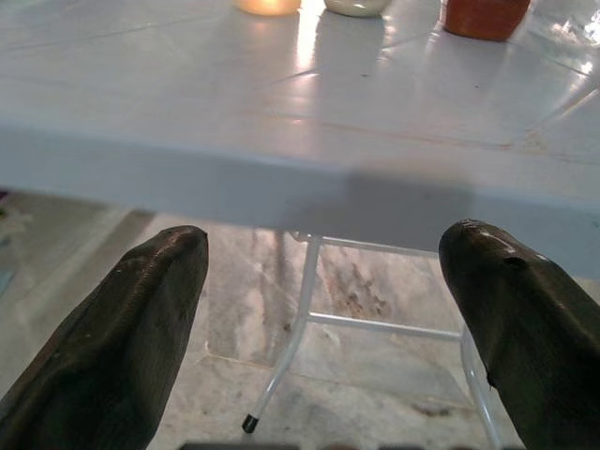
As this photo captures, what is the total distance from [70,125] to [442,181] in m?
0.163

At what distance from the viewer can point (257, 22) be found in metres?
0.281

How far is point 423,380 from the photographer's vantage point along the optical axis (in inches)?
34.69

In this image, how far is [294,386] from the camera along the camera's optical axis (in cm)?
85.8

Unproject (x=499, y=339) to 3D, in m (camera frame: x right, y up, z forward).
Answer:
(0.040, -0.023, 0.076)

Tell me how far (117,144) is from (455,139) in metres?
0.152

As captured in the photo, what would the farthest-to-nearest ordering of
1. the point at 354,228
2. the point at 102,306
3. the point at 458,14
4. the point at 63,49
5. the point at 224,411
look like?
the point at 224,411
the point at 458,14
the point at 63,49
the point at 354,228
the point at 102,306

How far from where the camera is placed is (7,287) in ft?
3.210

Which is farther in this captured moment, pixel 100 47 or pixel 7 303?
pixel 7 303

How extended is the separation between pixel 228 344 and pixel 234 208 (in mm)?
825

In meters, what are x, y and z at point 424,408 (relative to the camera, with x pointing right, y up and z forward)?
(0.272, -0.412, 0.841)

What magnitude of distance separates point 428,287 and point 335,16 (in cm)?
91.8

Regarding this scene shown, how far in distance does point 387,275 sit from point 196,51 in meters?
0.958

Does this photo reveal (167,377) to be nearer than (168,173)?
Yes

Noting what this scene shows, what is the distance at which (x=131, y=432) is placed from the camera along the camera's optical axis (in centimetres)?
6.3

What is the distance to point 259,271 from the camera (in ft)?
3.482

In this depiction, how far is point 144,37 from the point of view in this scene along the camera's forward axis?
24.9cm

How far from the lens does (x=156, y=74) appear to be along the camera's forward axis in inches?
8.24

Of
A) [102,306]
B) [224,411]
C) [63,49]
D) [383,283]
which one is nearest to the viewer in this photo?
[102,306]

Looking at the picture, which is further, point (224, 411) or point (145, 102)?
point (224, 411)

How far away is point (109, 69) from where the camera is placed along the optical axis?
21.0cm

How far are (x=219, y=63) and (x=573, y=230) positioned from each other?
19.9cm

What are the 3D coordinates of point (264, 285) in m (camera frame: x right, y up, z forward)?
(-0.101, -0.168, 1.031)
